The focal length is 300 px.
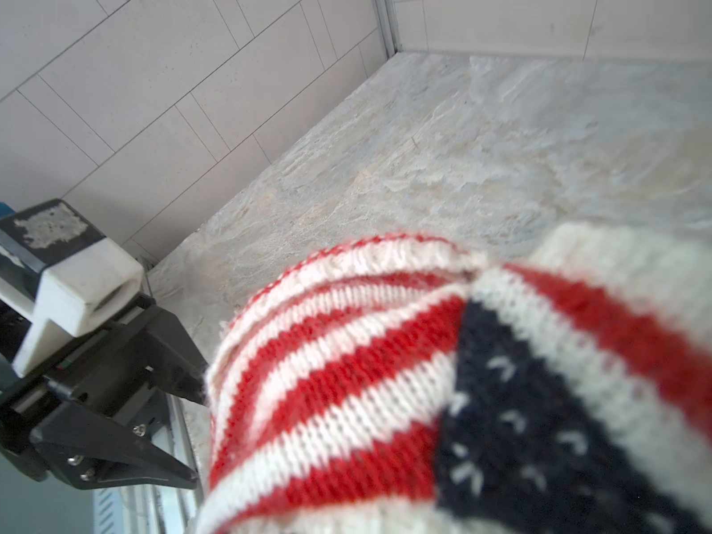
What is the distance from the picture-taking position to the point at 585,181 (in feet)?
1.176

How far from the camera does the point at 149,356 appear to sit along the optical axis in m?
0.188

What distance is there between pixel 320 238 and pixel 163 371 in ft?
0.952

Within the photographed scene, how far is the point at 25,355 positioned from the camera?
130 mm

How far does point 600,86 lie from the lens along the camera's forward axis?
0.435 meters

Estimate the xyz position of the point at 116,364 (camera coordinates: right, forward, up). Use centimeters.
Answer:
(-14.6, 16.5, -5.5)

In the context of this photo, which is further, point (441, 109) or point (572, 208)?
point (441, 109)

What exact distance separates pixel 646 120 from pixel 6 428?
0.597m

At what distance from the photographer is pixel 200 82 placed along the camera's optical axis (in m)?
0.569

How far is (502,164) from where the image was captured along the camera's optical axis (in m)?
0.414

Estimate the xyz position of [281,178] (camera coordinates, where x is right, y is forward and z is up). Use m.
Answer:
(-0.152, 0.592, 0.161)

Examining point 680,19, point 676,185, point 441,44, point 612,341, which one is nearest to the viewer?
point 612,341

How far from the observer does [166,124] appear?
1.838ft

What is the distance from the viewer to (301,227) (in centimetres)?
48.4

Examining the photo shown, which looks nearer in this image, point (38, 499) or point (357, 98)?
point (38, 499)

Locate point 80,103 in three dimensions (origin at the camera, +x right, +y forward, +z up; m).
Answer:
(-0.462, 0.476, 0.257)

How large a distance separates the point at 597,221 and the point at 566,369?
34.9 centimetres

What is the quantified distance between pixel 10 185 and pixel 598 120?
0.870m

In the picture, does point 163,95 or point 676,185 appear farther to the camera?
point 163,95

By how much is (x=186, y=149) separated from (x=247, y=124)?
0.447ft

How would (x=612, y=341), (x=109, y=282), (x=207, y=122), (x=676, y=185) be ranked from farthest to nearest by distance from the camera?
1. (x=207, y=122)
2. (x=676, y=185)
3. (x=109, y=282)
4. (x=612, y=341)

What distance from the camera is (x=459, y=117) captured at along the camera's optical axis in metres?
0.502

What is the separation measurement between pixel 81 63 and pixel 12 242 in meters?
0.560
